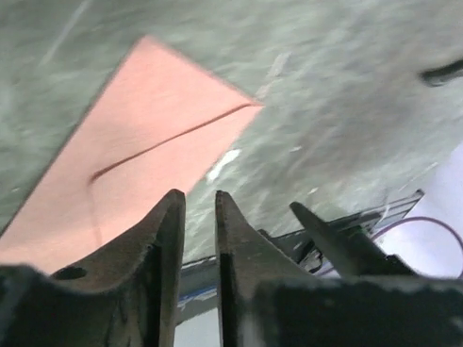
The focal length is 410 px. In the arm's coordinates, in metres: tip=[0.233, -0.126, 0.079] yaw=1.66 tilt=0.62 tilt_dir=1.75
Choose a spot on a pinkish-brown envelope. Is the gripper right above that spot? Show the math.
Pinkish-brown envelope: at (165, 121)
Spot straight below the gripper: (110, 88)
Offset right in the image ≈ 0.026 m
Offset up in the image ≈ -0.036 m
Image right, in the arm's axes = (cos(yaw), sin(yaw)) = (cos(1.66), sin(1.66)) = (-0.089, 0.996)
Image up, in the arm's axes = (-sin(yaw), cos(yaw)) = (-0.996, -0.089)
Move = offset right × image right + offset up × image up = 0.026 × (-0.089, 0.996) + (-0.036) × (-0.996, -0.089) = (0.034, 0.029) m
Target = tip + move = (0.233, -0.126) + (0.034, 0.029) = (0.267, -0.097) m
Distance to move = √(0.034² + 0.029²) = 0.045 m
Lined up (within 0.02 m)? 0.045 ≥ 0.02, so no
